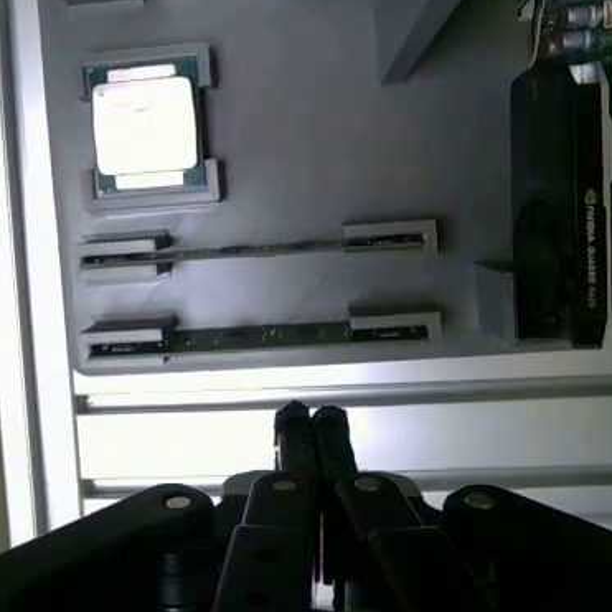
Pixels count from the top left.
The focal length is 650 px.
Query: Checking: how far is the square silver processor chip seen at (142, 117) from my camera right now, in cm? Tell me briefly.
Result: Estimated at 26 cm.
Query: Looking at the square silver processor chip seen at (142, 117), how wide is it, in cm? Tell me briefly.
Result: Maybe 4 cm.
